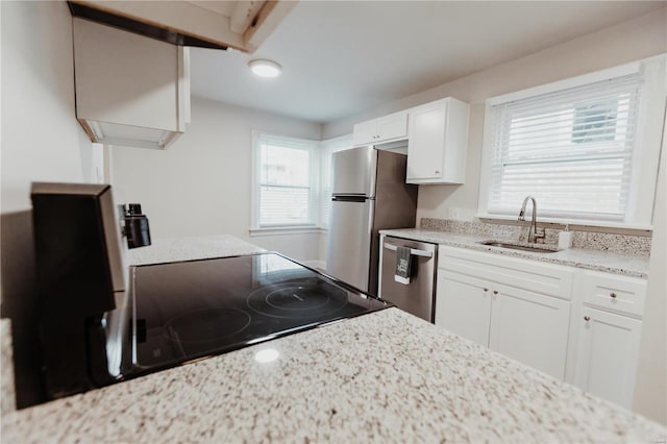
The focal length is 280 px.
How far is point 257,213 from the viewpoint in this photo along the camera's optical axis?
4.08 m

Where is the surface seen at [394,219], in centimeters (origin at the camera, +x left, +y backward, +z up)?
(-66, -303, 3)

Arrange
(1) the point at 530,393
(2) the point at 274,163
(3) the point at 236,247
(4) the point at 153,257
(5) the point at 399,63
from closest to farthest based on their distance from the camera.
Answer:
1. (1) the point at 530,393
2. (4) the point at 153,257
3. (3) the point at 236,247
4. (5) the point at 399,63
5. (2) the point at 274,163

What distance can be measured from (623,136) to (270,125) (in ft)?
12.2

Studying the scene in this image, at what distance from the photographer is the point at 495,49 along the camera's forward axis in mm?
2252

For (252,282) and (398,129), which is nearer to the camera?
(252,282)

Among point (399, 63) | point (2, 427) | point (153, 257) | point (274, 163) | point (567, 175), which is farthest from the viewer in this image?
point (274, 163)

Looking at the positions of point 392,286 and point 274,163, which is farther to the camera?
point 274,163

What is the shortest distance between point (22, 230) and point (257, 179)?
146 inches

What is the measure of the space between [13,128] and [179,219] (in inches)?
134

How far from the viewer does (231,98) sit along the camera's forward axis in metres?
3.54

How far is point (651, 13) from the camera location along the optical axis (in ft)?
5.78

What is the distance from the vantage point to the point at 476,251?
202 centimetres

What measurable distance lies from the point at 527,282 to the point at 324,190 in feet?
10.8

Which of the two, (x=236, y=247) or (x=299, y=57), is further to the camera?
(x=299, y=57)

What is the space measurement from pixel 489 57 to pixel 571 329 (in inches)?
85.0

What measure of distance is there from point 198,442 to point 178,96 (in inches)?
44.0

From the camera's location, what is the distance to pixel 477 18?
1874 millimetres

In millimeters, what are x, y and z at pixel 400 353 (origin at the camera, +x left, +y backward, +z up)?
(-130, -540, -254)

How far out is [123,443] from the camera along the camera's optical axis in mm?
324

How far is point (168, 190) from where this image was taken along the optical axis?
136 inches

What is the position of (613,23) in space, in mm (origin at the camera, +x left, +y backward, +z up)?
(-1888, -1890, 1339)

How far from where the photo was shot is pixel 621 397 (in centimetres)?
142
